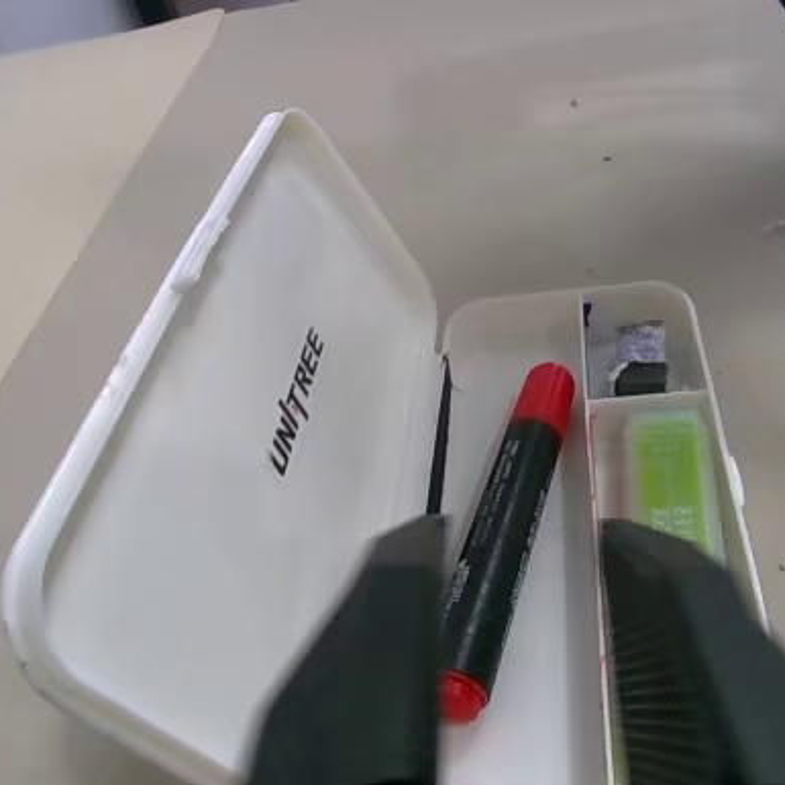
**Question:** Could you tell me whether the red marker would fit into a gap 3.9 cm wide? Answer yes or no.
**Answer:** yes

